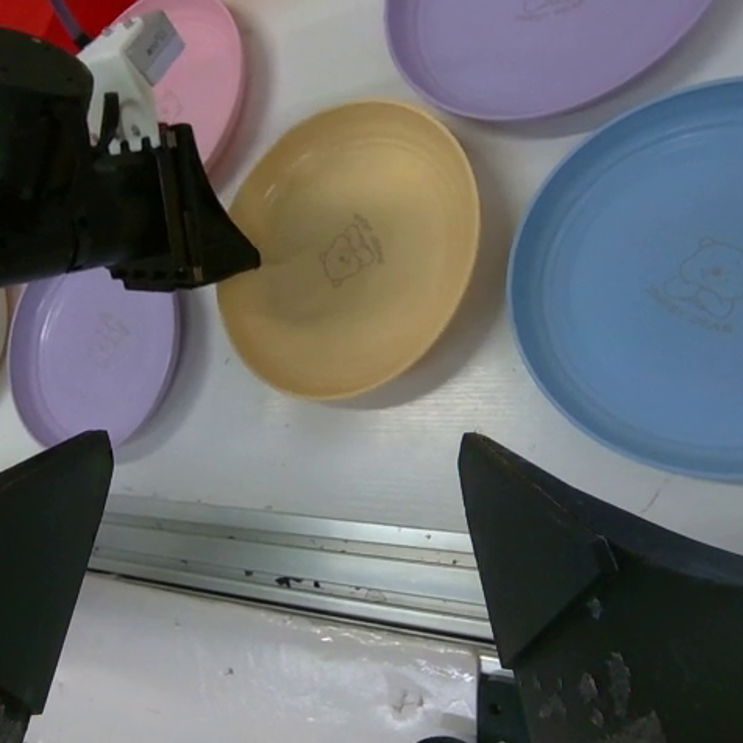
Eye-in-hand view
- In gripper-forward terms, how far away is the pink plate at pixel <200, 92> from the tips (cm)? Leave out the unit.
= 42.6
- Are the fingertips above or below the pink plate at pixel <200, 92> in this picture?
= below
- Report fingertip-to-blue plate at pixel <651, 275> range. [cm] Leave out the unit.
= 27.1
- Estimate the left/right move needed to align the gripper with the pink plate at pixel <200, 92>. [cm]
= left: 8.6
